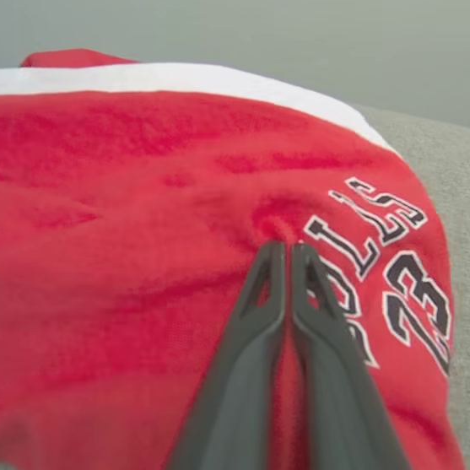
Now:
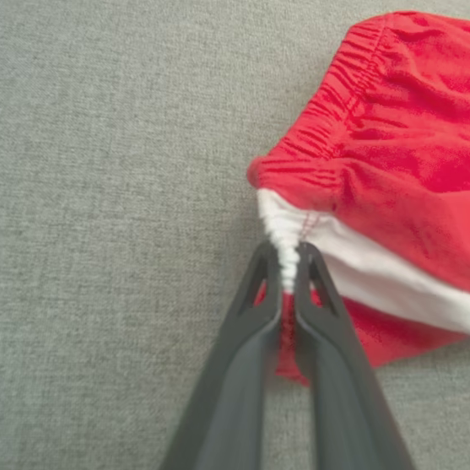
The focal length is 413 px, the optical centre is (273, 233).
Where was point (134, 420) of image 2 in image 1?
out of view
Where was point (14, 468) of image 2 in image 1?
out of view
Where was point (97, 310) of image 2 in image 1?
out of view
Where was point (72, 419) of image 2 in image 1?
out of view
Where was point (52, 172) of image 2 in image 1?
out of view
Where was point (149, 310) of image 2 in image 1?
out of view
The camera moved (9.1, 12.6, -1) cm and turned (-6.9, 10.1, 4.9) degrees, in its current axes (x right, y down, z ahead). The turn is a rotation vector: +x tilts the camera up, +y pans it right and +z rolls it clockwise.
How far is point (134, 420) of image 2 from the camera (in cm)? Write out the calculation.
Same point in image 1: out of view, so can't triangulate
Depth by eye ≈ 11.1 cm
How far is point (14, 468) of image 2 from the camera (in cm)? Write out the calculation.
Same point in image 1: out of view, so can't triangulate
Depth by eye ≈ 10.0 cm
